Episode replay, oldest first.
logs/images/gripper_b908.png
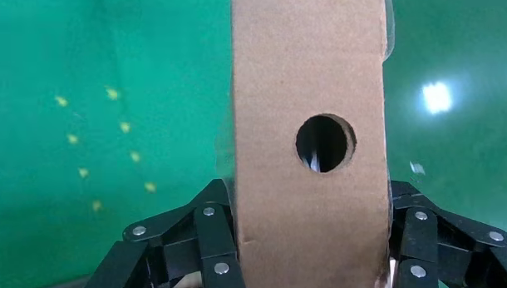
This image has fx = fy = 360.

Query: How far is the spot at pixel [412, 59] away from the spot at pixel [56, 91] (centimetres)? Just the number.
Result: 62.4
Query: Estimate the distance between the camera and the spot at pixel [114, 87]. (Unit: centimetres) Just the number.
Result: 58.8
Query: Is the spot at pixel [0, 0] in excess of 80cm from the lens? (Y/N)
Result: N.
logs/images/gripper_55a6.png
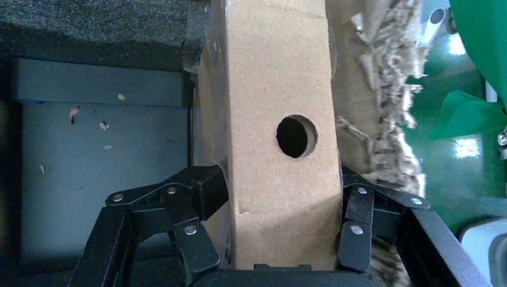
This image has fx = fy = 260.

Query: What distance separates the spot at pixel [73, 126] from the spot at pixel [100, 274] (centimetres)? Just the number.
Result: 24.1
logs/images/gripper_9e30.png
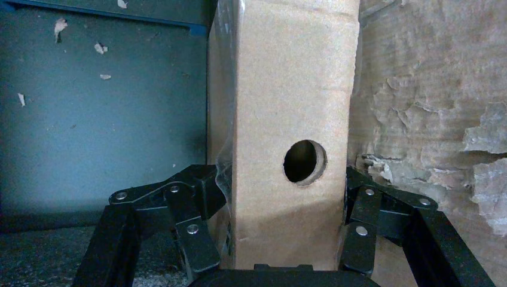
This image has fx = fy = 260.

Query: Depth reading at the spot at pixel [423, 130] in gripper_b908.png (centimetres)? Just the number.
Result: 66.4
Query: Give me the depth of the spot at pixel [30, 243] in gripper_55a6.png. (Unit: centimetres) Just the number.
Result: 25.1
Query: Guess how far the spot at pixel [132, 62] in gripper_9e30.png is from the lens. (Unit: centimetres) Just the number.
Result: 25.1
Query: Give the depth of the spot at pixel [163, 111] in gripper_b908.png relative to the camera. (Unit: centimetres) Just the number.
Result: 59.2
